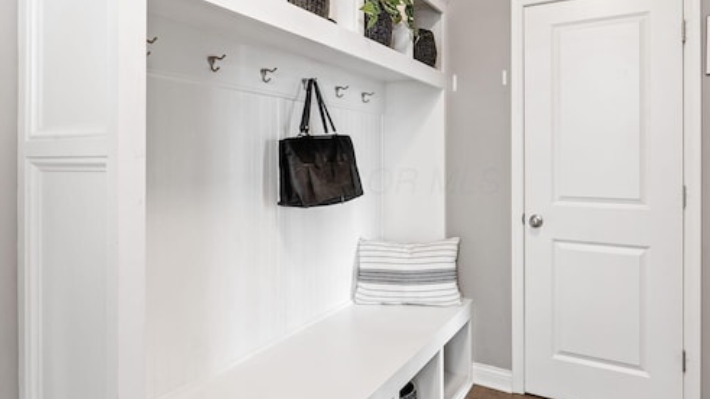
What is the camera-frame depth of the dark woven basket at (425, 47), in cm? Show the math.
Opposite edges: (425, 28), (425, 64)
Real span across the view ≈ 18.4 cm
Apparent span = 64 - 28 = 36 px
Focal length ≈ 450 px
Depth = focal length * real span / apparent span = 450 * 18.4 / 36 = 230.0 cm
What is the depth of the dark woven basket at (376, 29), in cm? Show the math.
Opposite edges: (384, 12), (384, 45)
Real span across the view ≈ 14.0 cm
Apparent span = 45 - 12 = 33 px
Depth = focal length * real span / apparent span = 450 * 14.0 / 33 = 190.9 cm
